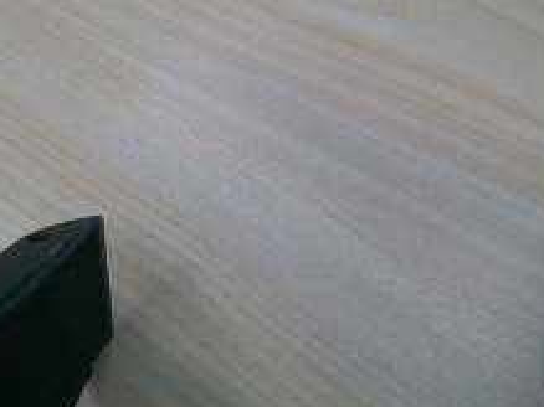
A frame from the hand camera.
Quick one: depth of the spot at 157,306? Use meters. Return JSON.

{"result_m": 0.103}

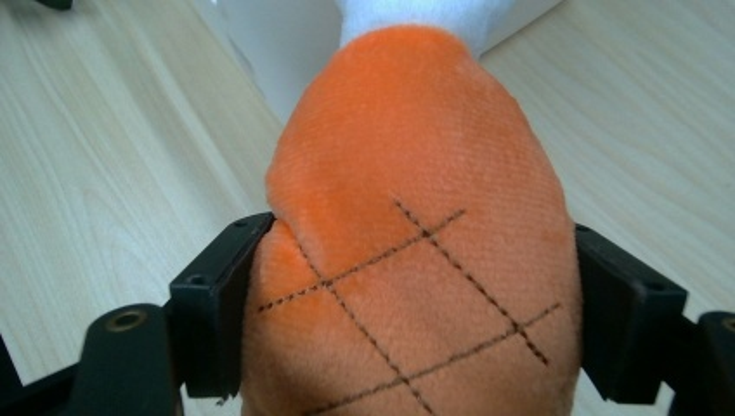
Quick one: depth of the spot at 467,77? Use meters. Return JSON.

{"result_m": 0.069}

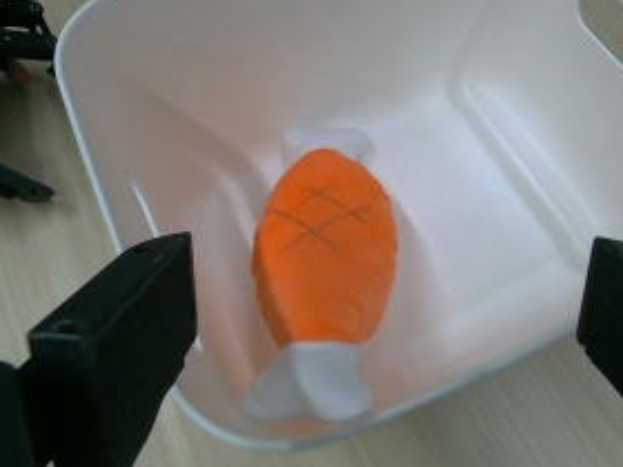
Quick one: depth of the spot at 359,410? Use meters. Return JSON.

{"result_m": 0.191}

